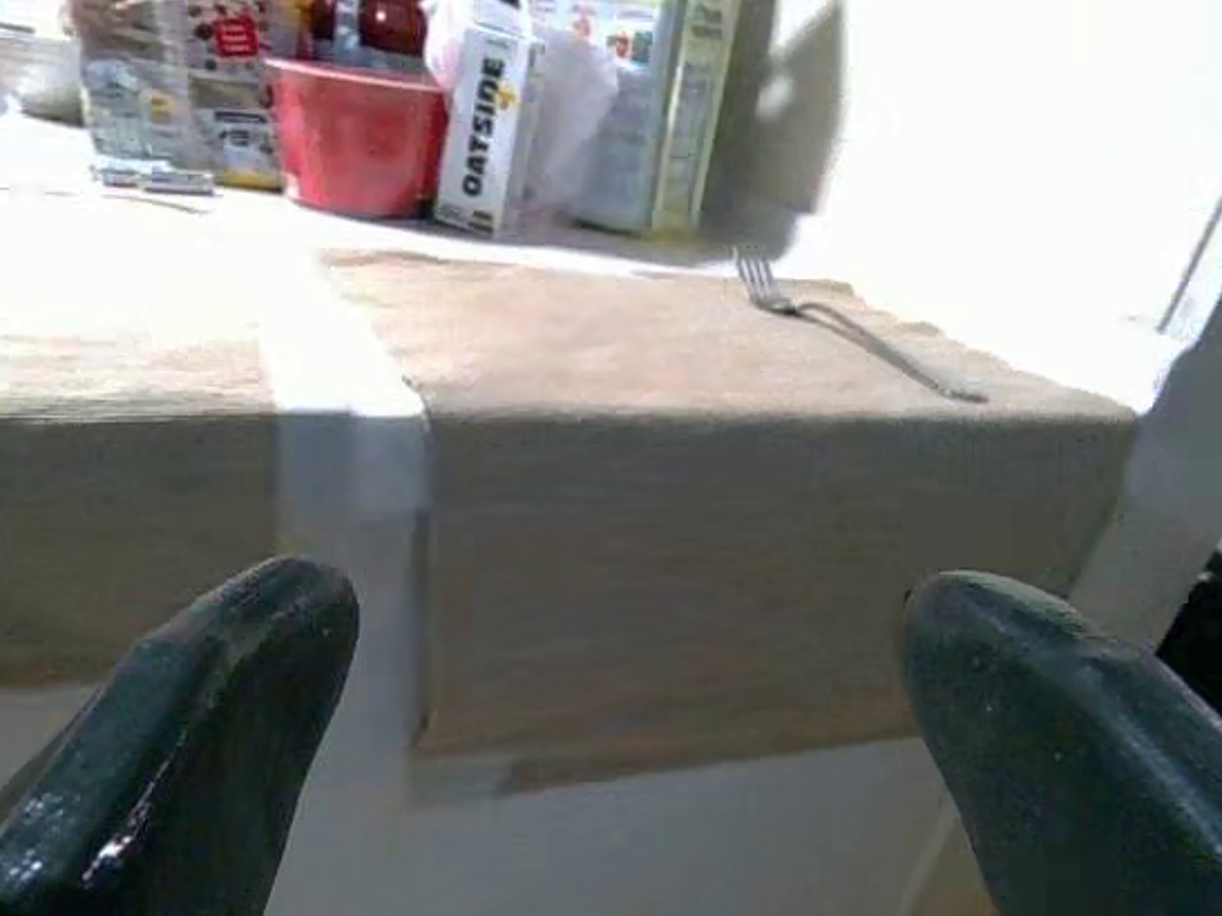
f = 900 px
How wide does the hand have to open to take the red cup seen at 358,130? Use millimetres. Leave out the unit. 101
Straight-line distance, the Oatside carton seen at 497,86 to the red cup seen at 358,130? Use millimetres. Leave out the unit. 90
